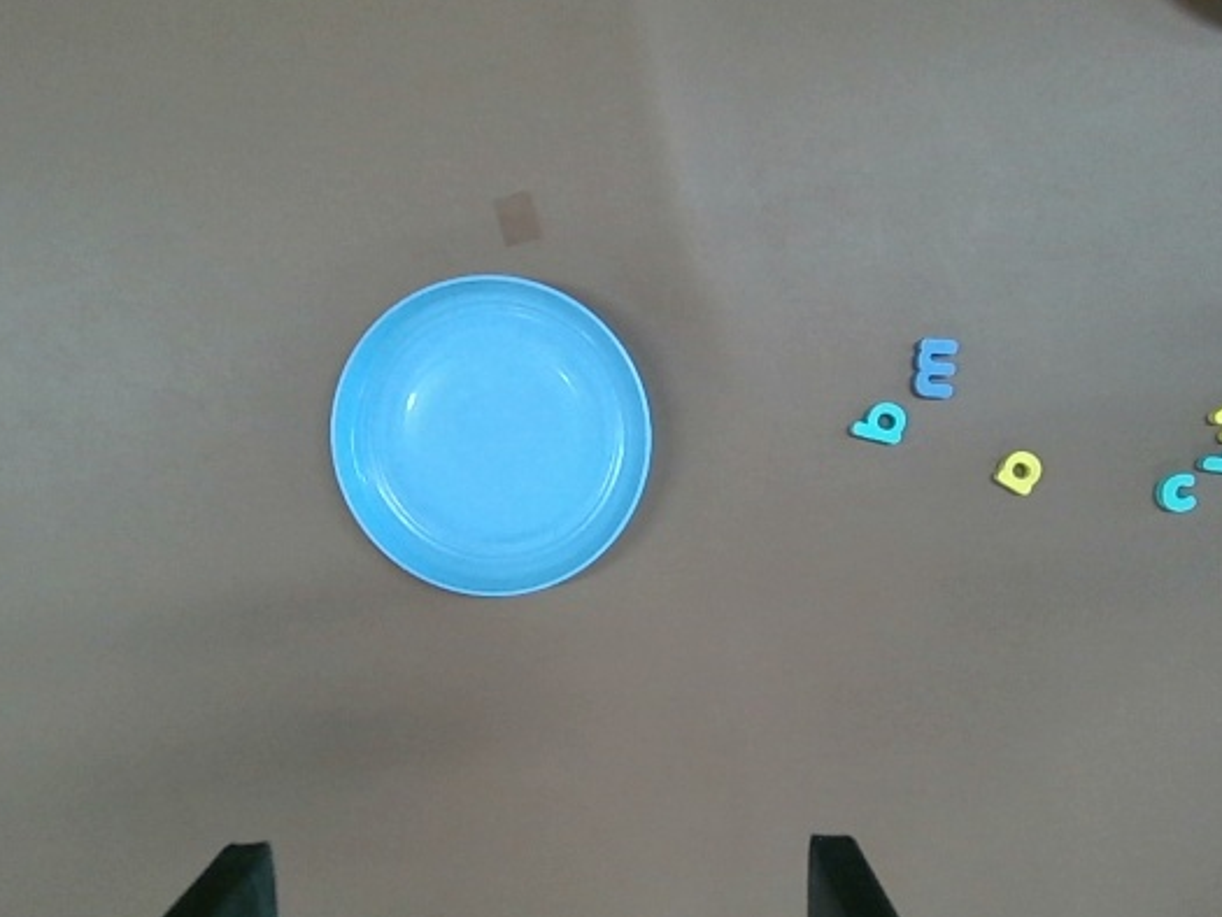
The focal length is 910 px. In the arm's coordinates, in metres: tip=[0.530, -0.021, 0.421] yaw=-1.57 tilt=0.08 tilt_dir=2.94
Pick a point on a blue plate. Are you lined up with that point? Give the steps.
Blue plate: pixel (492, 434)
Going straight down, the gripper lands at: (597, 505)
Gap right in the image ≈ -0.066 m
Gap up in the image ≈ 0.047 m
Image right, in the arm's axes = (cos(yaw), sin(yaw)) = (cos(-1.57), sin(-1.57)) = (0.001, -1.000)
Image up, in the arm's axes = (-sin(yaw), cos(yaw)) = (1.000, 0.001)
Move = gap right · image right + gap up · image up = -0.066 · (0.001, -1.000) + 0.047 · (1.000, 0.001) = (0.047, 0.066) m
Goal = tip + move = (0.530, -0.021) + (0.047, 0.066) = (0.577, 0.045) m
Length of the move = √(0.047² + 0.066²) = 0.081 m
Lined up (within 0.02 m)? 0.081 ≥ 0.02, so no
